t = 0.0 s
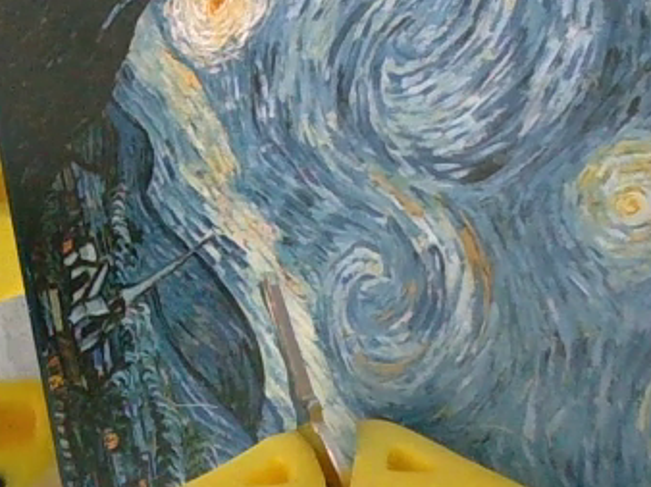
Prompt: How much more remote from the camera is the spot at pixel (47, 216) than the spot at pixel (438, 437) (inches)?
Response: approximately 1.8 inches

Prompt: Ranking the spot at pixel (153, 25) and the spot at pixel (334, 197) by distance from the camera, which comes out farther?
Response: the spot at pixel (153, 25)

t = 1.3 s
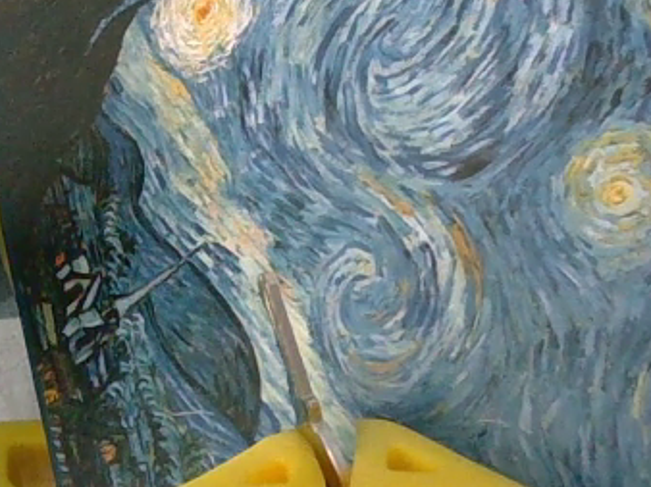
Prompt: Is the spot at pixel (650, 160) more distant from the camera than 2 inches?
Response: yep

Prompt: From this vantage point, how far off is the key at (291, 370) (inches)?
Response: approximately 4.4 inches

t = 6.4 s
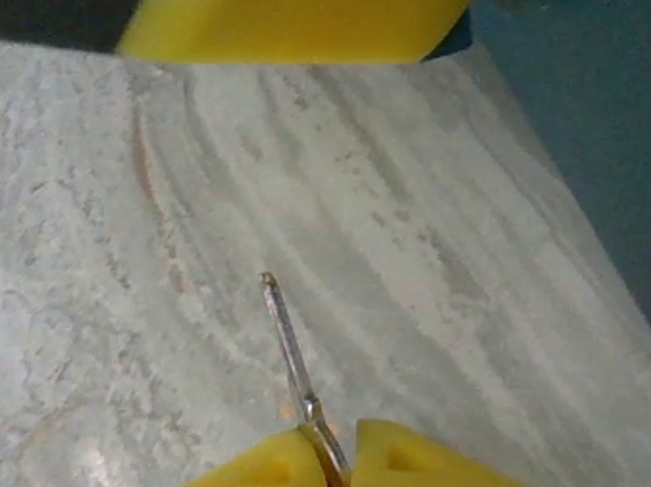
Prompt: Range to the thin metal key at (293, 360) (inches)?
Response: approximately 4.8 inches

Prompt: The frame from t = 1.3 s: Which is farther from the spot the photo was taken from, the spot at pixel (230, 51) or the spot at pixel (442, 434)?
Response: the spot at pixel (230, 51)

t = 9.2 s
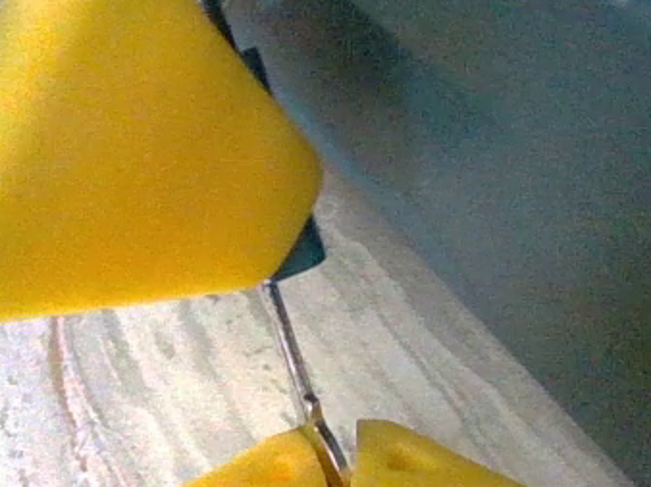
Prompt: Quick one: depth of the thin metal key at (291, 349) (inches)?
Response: approximately 4.4 inches

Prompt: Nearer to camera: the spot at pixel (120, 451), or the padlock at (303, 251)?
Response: the padlock at (303, 251)

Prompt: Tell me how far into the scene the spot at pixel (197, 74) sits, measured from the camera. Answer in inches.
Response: approximately 2.5 inches

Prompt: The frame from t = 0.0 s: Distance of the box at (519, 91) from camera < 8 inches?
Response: yep

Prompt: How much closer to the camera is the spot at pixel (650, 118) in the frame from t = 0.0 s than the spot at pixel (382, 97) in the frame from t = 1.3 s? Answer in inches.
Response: 0.8 inches

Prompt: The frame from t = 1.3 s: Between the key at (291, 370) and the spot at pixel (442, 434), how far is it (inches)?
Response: approximately 1.0 inches

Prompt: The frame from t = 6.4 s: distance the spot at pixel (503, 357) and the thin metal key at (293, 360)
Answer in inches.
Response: approximately 1.3 inches

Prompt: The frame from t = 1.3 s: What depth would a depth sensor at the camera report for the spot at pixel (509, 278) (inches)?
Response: approximately 3.8 inches

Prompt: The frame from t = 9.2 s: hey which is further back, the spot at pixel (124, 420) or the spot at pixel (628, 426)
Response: the spot at pixel (124, 420)

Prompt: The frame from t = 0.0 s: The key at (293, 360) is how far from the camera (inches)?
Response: approximately 4.3 inches

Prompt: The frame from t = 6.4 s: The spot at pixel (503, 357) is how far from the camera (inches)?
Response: approximately 4.5 inches

